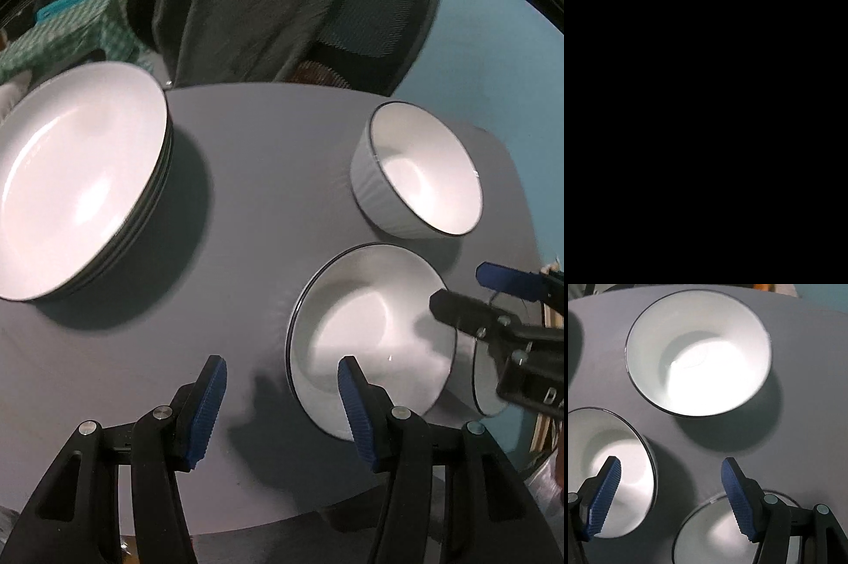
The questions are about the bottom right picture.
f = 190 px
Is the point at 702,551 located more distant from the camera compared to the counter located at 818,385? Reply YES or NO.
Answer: NO.
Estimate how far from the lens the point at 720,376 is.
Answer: 17.0 centimetres.
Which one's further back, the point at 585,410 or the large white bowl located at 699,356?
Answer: The large white bowl located at 699,356.
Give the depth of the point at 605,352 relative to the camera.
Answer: 17.7 centimetres.
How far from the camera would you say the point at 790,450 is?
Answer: 17.5 centimetres.
